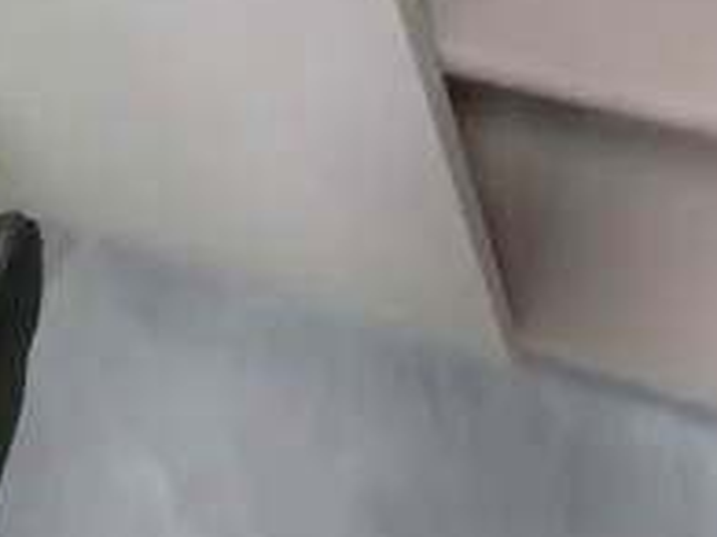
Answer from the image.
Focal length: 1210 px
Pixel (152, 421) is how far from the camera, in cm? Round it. About 98 centimetres.
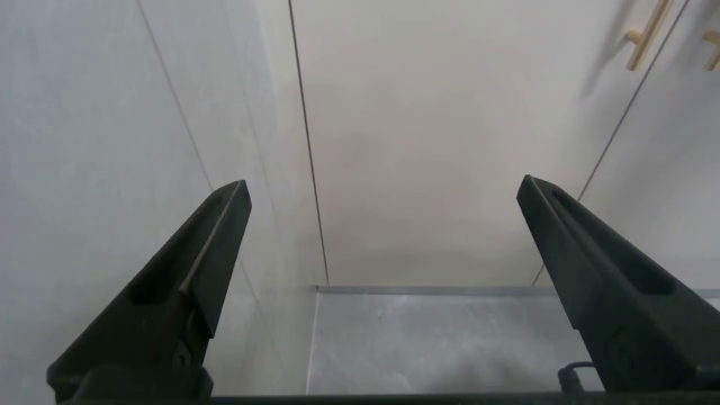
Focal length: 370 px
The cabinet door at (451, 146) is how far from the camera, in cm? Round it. About 48 centimetres.
